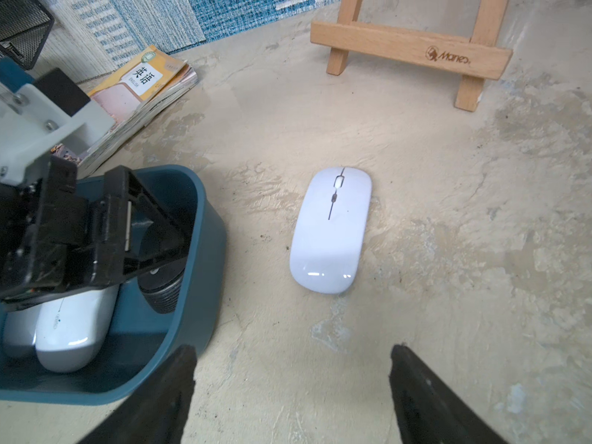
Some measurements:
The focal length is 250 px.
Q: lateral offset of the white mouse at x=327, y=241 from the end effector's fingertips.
26 millimeters to the right
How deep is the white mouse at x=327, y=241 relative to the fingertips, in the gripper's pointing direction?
110 millimeters
